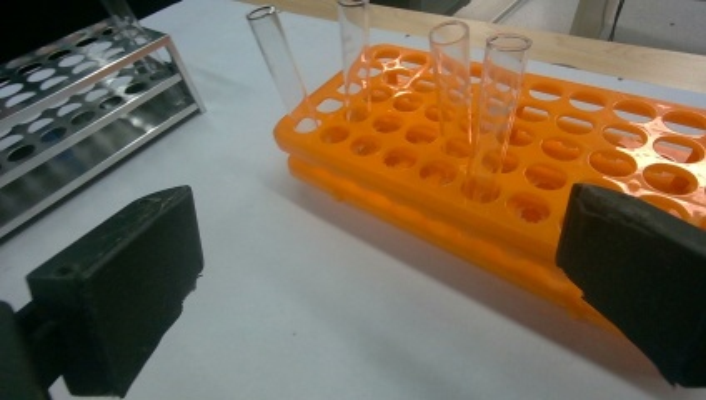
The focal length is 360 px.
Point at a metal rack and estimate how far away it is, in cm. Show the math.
Pixel: (99, 107)
Edge pixels: (32, 52), (105, 169)
Apparent size = √((105 - 32)² + (169 - 52)²) = 138 px
Physical size ≈ 11.5 cm
Depth = focal length × physical size / apparent size = 360 × 11.5 / 138 = 30.0 cm
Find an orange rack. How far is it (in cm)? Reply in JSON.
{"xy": [618, 140], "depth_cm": 18.4}
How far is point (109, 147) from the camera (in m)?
0.291
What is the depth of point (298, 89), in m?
0.207
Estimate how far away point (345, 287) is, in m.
0.201
